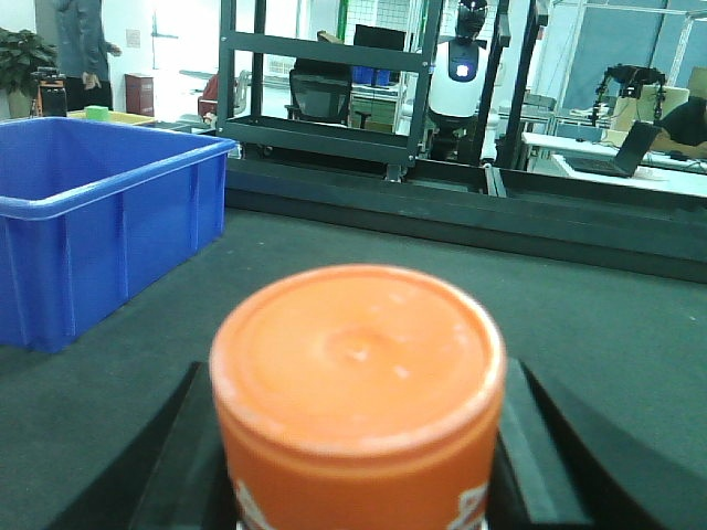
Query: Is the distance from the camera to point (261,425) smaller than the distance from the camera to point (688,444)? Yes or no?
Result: yes
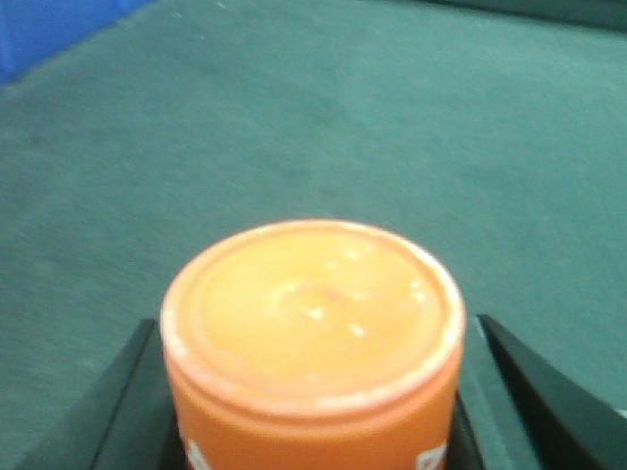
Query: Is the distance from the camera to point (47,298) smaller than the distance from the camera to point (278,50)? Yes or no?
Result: yes
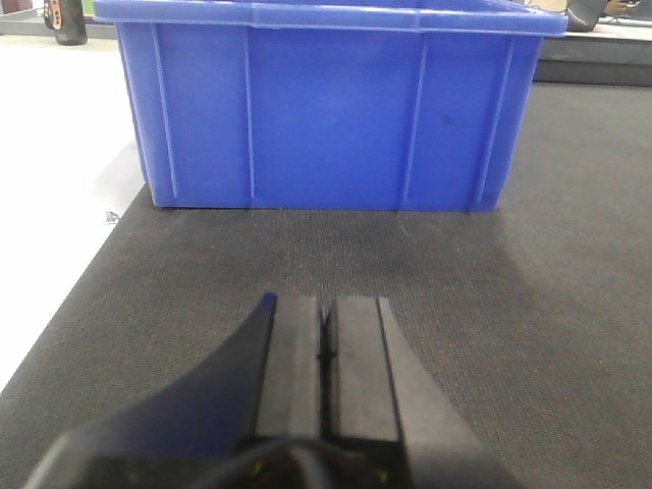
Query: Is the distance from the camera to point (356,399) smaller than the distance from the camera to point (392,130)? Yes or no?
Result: yes
